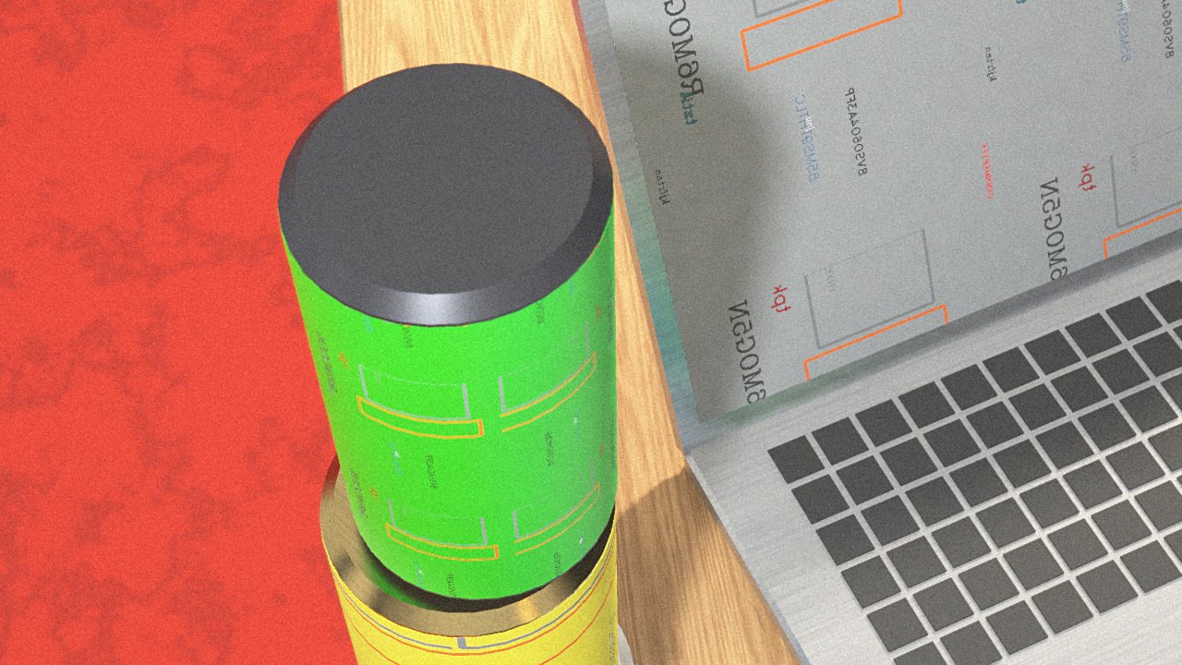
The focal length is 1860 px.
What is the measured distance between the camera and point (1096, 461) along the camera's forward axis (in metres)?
0.70

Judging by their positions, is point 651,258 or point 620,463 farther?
point 620,463

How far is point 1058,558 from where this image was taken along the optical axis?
0.68 metres

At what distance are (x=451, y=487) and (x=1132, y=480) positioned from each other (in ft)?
1.25

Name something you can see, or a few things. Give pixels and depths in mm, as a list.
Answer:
- can [462,320]: 346 mm

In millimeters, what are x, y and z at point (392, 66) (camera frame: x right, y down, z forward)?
(-90, -121, 841)

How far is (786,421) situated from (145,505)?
3.071 feet

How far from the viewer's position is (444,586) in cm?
43.5

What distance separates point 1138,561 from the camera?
2.218 feet

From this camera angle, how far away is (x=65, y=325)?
1.64 meters

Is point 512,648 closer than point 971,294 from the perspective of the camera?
Yes

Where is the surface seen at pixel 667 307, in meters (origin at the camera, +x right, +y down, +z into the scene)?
(0.028, -0.009, 0.679)

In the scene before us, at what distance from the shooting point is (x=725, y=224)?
0.67 meters

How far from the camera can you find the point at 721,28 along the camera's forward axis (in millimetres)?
643

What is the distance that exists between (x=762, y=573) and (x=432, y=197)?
352mm

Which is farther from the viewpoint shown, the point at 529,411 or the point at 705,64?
the point at 705,64

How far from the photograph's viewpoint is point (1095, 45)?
0.70 m

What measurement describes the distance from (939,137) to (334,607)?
2.950ft
